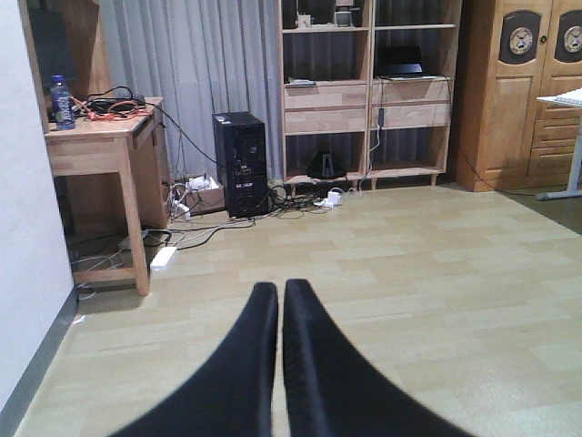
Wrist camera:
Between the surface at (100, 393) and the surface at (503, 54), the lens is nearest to the surface at (100, 393).
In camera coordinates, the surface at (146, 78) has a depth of 3.2 metres.
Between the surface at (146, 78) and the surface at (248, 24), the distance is 0.8 metres.
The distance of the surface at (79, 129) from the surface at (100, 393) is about 1.0 metres.
